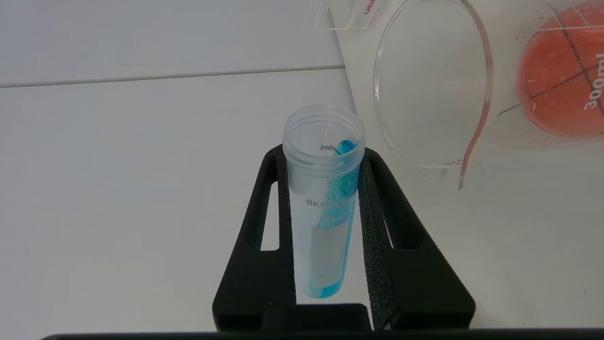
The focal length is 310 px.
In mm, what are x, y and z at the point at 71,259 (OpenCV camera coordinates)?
(-244, 99, 323)

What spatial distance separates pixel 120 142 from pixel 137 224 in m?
0.10

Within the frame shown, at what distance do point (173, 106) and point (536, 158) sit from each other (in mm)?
375

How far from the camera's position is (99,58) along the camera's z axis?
381 millimetres

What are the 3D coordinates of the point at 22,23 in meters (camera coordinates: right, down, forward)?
(-0.340, -0.178, 0.373)

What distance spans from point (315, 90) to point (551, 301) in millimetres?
339

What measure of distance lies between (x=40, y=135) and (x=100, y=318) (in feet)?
0.71

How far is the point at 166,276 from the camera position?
13.29 inches

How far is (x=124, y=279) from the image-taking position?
1.077 feet

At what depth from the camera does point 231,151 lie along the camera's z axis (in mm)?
388

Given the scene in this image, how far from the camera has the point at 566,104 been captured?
16.6cm

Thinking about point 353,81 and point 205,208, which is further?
point 353,81

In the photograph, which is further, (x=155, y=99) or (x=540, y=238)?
(x=155, y=99)

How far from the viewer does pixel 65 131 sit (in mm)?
353

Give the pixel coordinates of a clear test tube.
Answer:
(323, 213)

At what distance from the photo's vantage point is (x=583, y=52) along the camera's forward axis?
0.514 ft

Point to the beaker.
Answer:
[434,89]

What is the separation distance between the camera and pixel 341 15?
13.04 inches

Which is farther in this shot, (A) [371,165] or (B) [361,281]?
(B) [361,281]
